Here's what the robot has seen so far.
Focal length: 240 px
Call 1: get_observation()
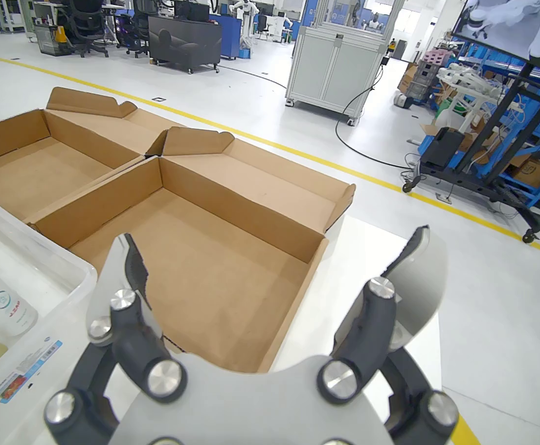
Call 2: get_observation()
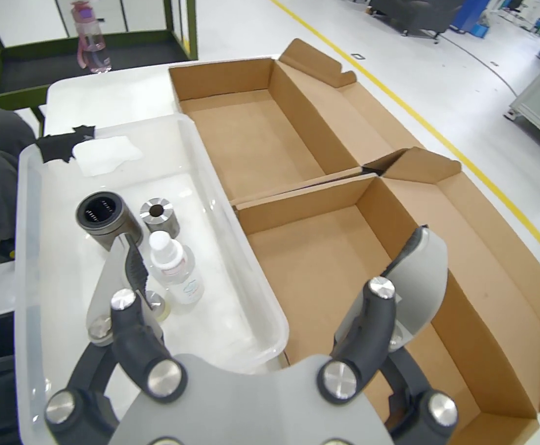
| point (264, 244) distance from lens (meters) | 0.333 |
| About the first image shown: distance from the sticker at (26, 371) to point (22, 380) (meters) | 0.009 |
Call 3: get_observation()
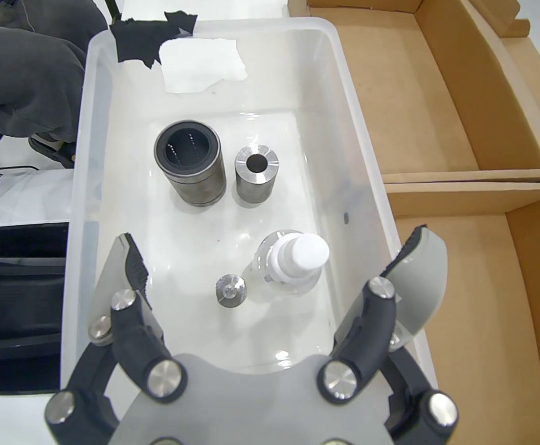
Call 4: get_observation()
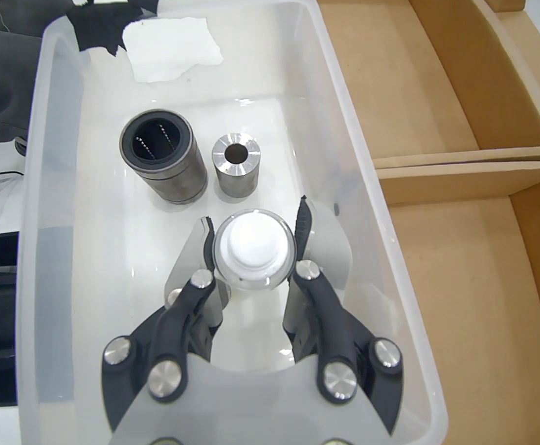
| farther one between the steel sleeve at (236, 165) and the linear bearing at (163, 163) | steel sleeve |
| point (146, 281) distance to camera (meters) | 0.203 |
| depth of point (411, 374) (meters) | 0.116 |
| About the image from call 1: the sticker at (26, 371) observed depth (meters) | 0.177 |
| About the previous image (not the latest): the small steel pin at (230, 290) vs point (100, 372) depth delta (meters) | 0.102 |
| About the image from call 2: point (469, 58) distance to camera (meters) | 2.770 |
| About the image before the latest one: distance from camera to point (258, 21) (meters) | 0.181 |
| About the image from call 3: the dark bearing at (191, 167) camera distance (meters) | 0.176 |
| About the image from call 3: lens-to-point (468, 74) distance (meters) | 0.276 |
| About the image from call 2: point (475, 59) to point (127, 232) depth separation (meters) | 2.522 |
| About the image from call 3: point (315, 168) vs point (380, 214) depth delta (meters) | 0.105 |
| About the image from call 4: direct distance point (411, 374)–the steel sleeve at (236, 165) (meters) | 0.170 |
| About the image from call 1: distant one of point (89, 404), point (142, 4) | point (142, 4) |
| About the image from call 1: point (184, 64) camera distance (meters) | 3.113 |
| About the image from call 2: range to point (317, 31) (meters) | 2.260 |
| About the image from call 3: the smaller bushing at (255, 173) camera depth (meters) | 0.200 |
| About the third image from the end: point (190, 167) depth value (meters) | 0.374 |
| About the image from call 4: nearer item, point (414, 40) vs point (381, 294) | point (381, 294) |
